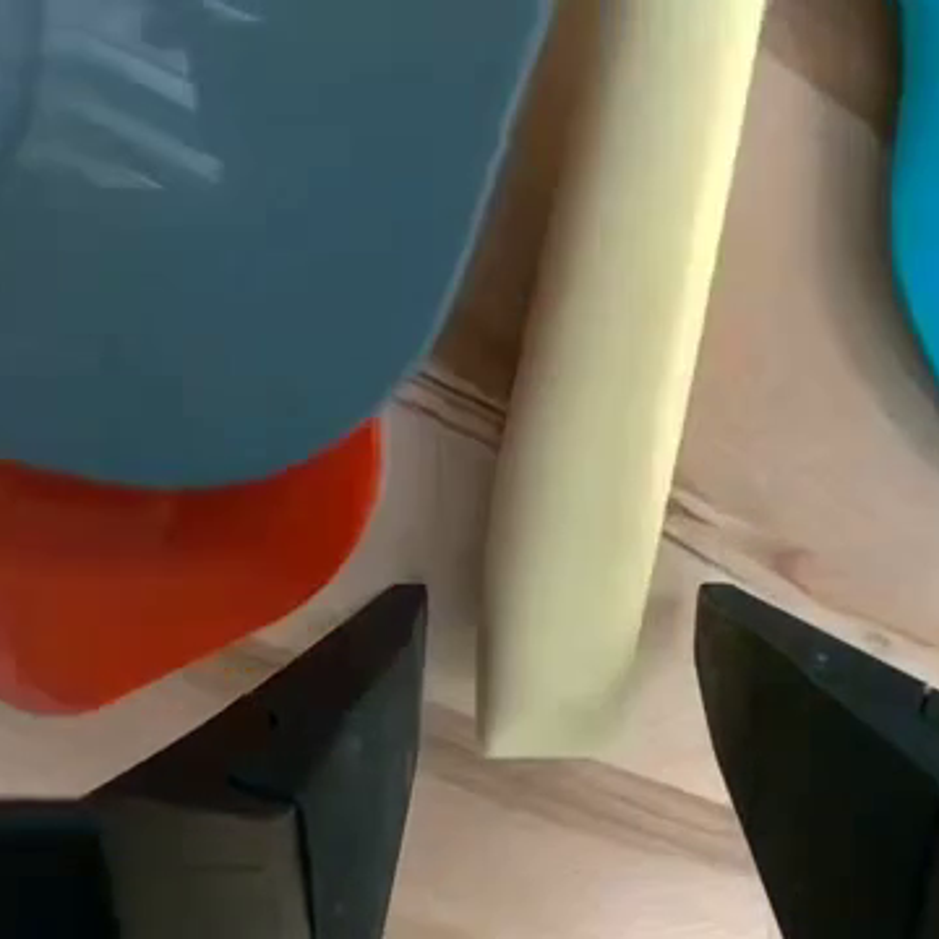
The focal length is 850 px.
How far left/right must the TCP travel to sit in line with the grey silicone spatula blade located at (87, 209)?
0.038 metres left
